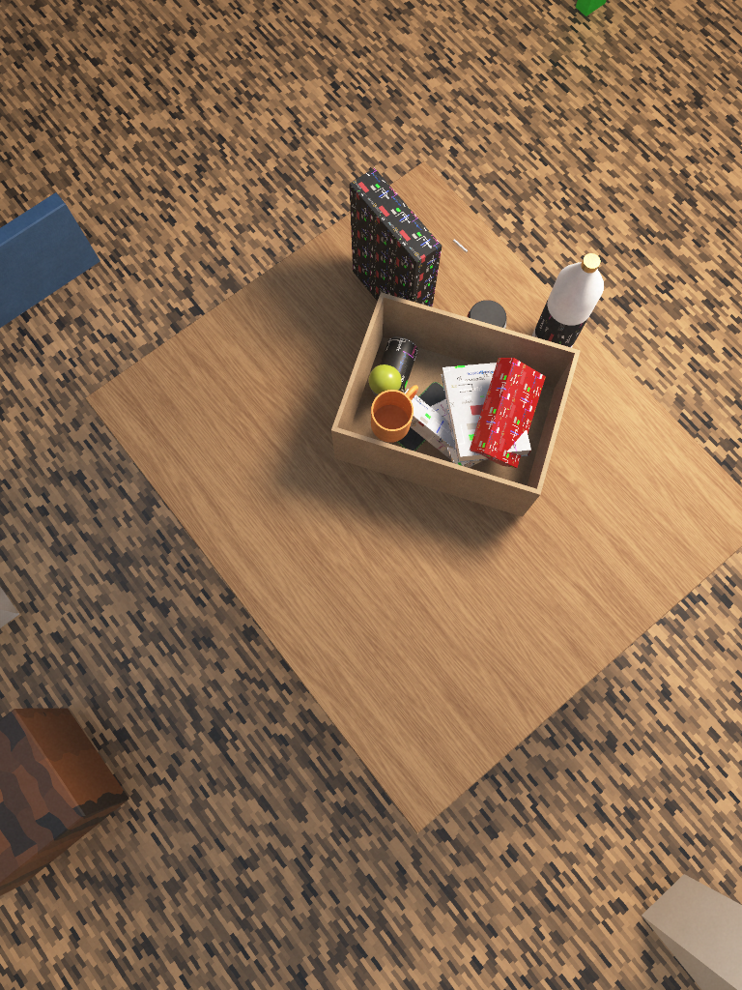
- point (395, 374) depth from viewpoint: 4.9 feet
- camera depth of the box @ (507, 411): 4.7 feet
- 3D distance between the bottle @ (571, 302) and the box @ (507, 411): 0.8 feet
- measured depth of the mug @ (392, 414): 4.9 feet
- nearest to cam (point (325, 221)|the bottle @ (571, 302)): the bottle @ (571, 302)
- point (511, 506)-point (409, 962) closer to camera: point (511, 506)
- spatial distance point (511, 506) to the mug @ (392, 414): 1.0 feet
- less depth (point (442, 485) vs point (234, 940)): point (442, 485)
